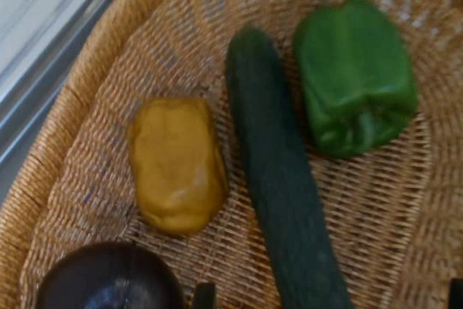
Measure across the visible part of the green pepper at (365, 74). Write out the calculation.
Real size ≈ 6.1 cm
Edge pixels: (302, 89), (411, 64)
Size in pixels = sqrt((411 - 302)^2 + (89 - 64)^2) = 112 px
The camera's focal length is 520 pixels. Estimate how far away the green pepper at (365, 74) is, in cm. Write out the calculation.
Distance from the camera = focal length * real size / size in pixels = 520 * 6.1 / 112 = 28.3 cm
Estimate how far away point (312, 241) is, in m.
0.272
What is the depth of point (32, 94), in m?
0.417
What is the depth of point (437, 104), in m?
0.337
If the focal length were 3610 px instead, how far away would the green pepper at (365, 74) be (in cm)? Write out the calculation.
Distance from the camera = focal length * real size / size in pixels = 3610 * 6.1 / 112 = 196.6 cm
